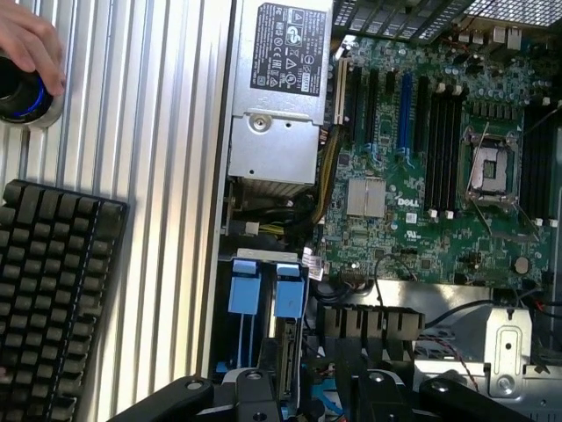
Give the 3D distance separating the point at (277,327) and the black keyboard at (54,290). I need it in centimetres.
25 centimeters
Tell me how far into the scene the point at (224,163) sits, measured from the camera. I need it in centimetres.
24 centimeters
